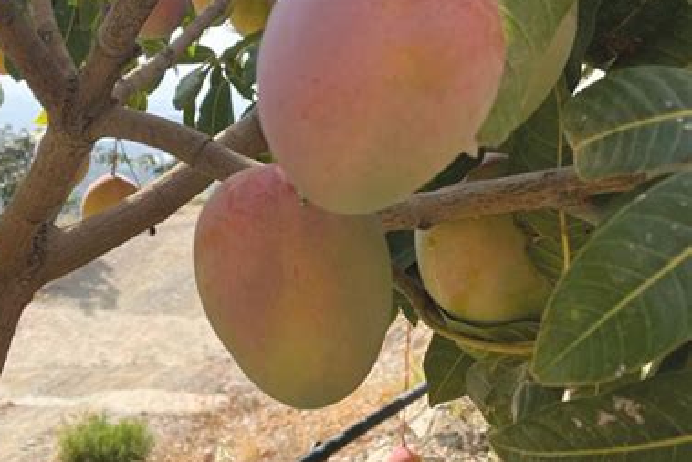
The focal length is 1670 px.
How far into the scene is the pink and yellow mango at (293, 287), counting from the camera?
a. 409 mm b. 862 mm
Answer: b
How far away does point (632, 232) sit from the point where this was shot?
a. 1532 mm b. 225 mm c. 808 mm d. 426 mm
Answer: c
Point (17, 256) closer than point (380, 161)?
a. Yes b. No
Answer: b
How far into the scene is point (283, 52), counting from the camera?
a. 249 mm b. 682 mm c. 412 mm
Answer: b
